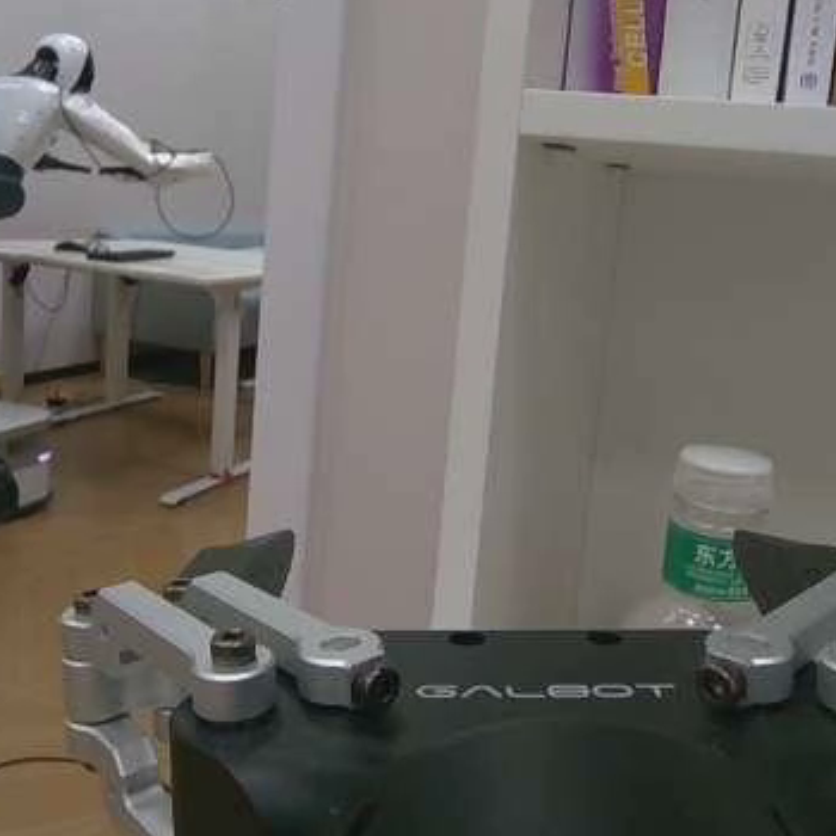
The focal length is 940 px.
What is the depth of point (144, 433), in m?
3.583
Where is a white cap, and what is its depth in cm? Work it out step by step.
Location: (715, 476)
Edge pixels: (674, 477), (772, 477)
Apparent size = 772 - 674 = 98 px
Real size ≈ 4.0 cm
Depth = focal length * real size / apparent size = 940 * 4.0 / 98 = 38.4 cm
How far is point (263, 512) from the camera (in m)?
0.706
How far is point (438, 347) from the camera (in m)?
0.664
